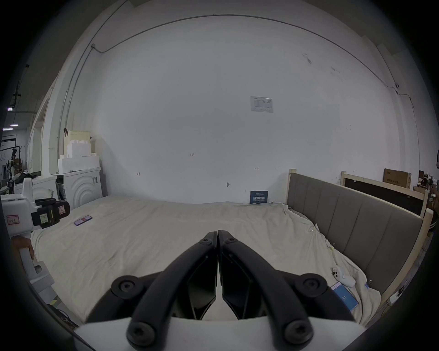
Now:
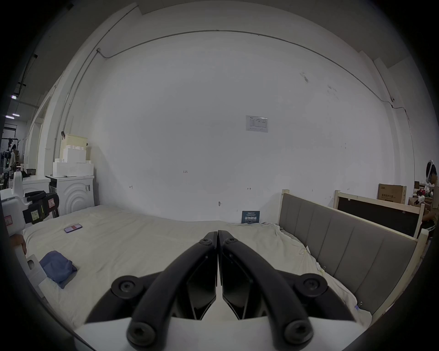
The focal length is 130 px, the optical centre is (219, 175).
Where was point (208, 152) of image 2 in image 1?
[214, 133]
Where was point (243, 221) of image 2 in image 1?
[251, 201]
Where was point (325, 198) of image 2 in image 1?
[331, 178]
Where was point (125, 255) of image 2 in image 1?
[137, 240]
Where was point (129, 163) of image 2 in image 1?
[135, 151]
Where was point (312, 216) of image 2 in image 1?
[320, 193]
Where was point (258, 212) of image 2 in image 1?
[266, 192]
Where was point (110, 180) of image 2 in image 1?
[117, 170]
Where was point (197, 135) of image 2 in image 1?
[202, 118]
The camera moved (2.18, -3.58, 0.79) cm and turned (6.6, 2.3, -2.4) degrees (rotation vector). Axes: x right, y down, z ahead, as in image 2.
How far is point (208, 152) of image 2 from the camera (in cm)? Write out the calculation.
Match in image 1: (214, 133)
Lens distortion: small
With the camera's turn undone = (214, 133) rotated by (-6.6, -2.3, 2.4) degrees = (210, 149)
Disparity in y = 149 - 152 = -3 px, too small to triangulate
Estimated depth ≈ 120.9 cm
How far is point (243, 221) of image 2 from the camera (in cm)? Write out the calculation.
Match in image 1: (251, 201)
Lens distortion: small
With the camera's turn undone = (251, 201) rotated by (-6.6, -2.3, 2.4) degrees = (245, 218)
Disparity in y = 218 - 221 = -3 px, too small to triangulate
Estimated depth ≈ 121.7 cm
